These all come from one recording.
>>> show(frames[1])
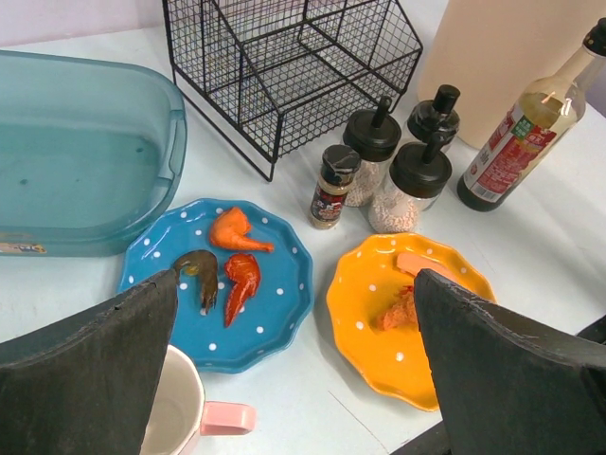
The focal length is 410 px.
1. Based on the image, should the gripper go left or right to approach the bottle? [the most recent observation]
Right.
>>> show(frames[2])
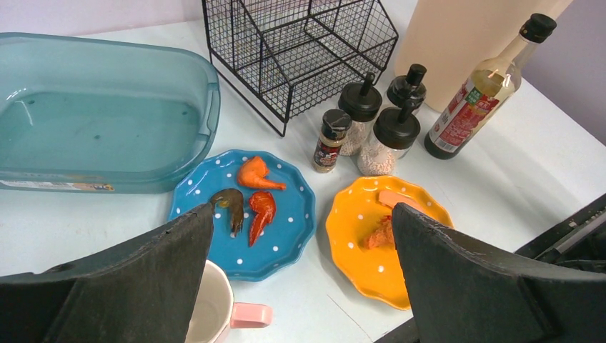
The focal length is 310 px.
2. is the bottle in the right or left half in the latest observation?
Right.
